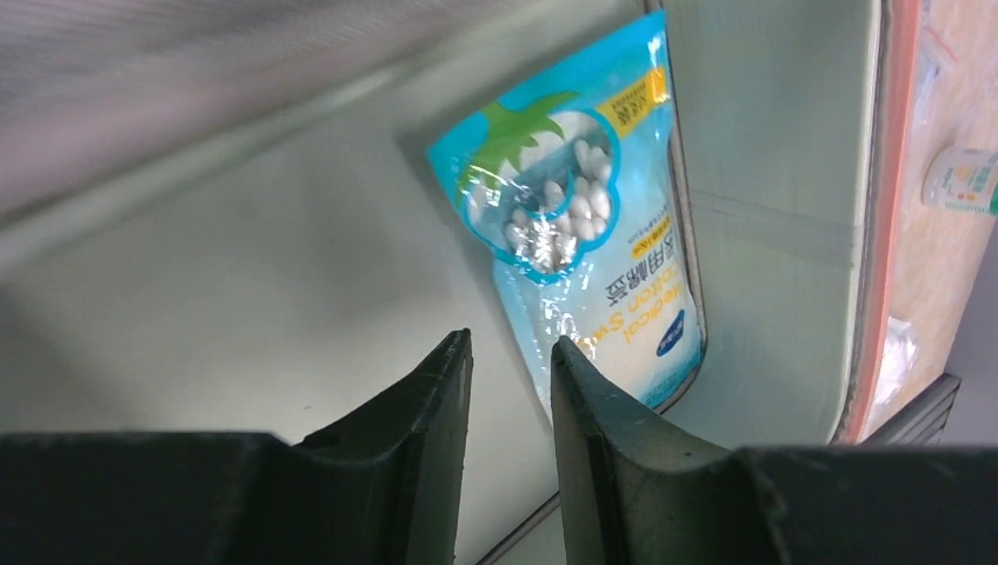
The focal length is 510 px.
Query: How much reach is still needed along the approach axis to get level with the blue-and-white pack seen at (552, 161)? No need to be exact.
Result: 5 centimetres
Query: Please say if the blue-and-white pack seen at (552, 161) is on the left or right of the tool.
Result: Right
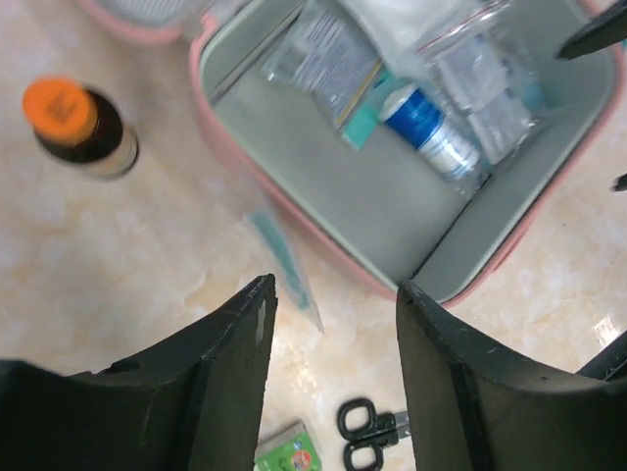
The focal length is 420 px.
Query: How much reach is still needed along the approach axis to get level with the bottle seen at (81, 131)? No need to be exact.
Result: 9 centimetres
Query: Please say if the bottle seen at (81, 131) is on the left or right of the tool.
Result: Left
